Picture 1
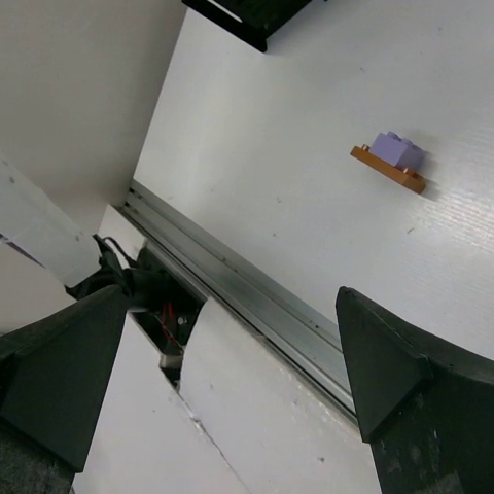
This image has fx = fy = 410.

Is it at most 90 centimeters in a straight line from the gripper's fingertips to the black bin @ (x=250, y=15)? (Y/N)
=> Y
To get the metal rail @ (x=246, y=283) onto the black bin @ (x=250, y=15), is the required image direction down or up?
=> Up
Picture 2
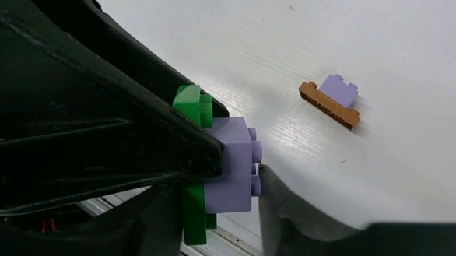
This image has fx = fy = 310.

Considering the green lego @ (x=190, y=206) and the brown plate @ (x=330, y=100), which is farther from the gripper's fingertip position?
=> The brown plate
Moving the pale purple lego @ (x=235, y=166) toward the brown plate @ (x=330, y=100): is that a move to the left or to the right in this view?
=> Right
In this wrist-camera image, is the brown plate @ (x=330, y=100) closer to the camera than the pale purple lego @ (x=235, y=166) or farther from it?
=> Farther
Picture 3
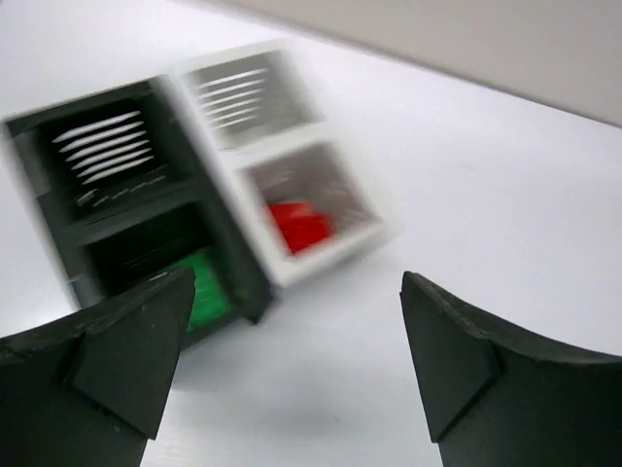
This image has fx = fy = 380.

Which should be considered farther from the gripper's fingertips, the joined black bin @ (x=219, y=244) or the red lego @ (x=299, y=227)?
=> The red lego
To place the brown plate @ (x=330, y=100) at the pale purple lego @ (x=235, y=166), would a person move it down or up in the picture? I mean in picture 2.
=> Down
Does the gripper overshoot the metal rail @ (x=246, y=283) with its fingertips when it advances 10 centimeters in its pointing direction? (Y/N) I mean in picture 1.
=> N
